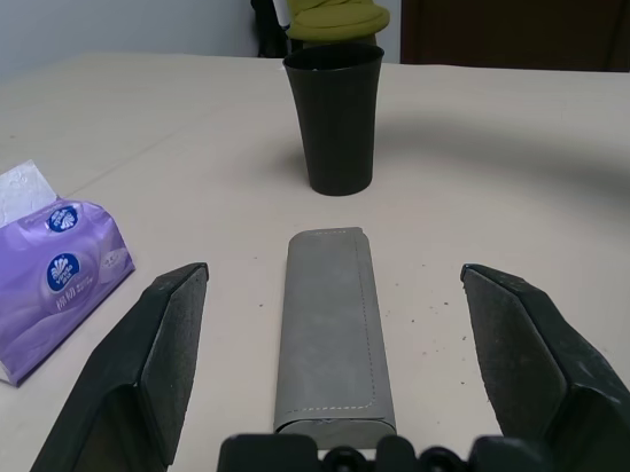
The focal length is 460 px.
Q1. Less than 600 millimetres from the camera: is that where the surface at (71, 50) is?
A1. no

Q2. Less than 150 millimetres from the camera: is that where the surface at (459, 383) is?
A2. no

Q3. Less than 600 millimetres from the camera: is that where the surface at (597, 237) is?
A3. yes

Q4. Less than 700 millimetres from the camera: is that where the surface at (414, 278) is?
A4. yes

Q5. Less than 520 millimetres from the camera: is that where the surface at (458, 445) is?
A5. yes

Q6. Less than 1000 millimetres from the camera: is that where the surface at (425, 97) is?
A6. yes

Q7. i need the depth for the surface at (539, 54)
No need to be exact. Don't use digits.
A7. two thousand ninety-seven millimetres

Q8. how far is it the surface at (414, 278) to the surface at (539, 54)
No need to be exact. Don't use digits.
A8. two thousand two hundred eight millimetres

